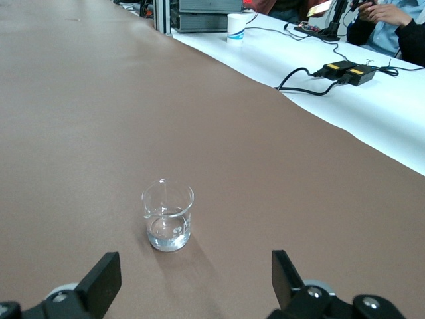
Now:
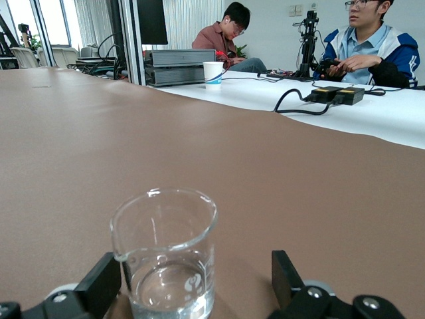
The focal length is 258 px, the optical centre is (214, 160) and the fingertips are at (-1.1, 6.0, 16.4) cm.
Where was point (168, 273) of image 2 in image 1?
[167, 220]
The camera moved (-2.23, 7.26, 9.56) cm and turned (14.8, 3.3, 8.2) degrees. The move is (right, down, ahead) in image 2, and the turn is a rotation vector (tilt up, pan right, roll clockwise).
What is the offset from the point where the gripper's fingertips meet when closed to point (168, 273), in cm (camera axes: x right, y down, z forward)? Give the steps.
Match in image 1: (167, 220)
Lens distortion: small
With the camera's turn undone = (167, 220) rotated by (-14.8, -3.3, -8.2) degrees = (161, 306)
Parallax in y = 306 - 273 = 33 px
Pixels from centre = 306 - 160 = 146 px
Depth = (focal length · move down - pixels from centre · move ahead) / parallax = (258 · 7.26 - 146 · 9.56) / 33 = (1873.08 - 1395.76) / 33 = 477.32 / 33 = 14.5 cm
Right of the camera = (x - centre x) · depth / focal length = (168 - 214) · 14.5 / 258 = -2.6 cm
Down from the camera = (y - centre y) · depth / focal length = (273 - 160) · 14.5 / 258 = 6.4 cm
From the fingertips = (right, down, depth) - fingertips = (-2.6, 6.4, 14.5) - (-1.1, 6.0, 16.4) = (-1.5, 0.4, -1.9) cm
Is that point where the fingertips would close? yes
